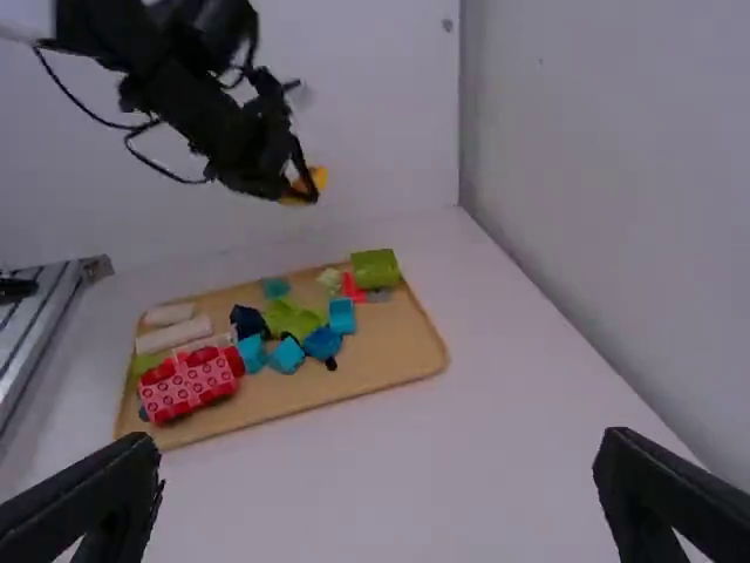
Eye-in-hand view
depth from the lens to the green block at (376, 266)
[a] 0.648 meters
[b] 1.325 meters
[a] 0.648 meters
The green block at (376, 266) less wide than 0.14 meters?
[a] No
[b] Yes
[b] Yes
